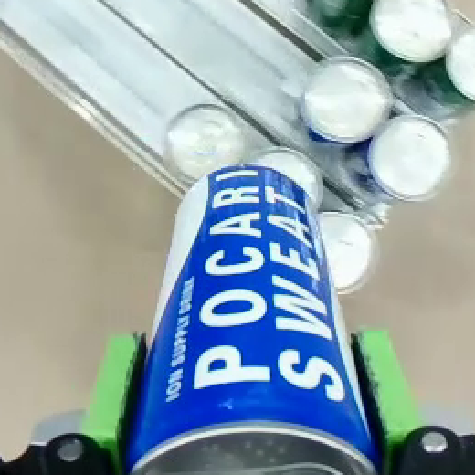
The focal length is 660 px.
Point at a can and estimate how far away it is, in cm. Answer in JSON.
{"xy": [253, 452], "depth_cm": 10.0}
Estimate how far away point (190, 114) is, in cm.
40.8
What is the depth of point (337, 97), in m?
0.386
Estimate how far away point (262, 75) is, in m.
0.526
